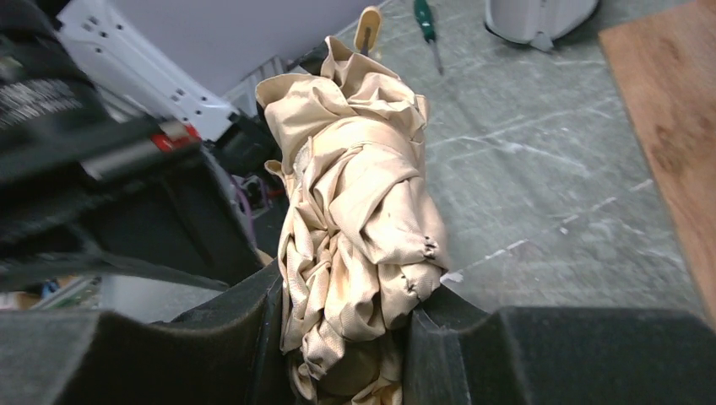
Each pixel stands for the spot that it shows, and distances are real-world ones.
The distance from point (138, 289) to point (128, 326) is 75.4 cm.
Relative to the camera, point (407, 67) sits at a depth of 58.9 cm.
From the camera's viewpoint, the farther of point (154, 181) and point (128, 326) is point (154, 181).
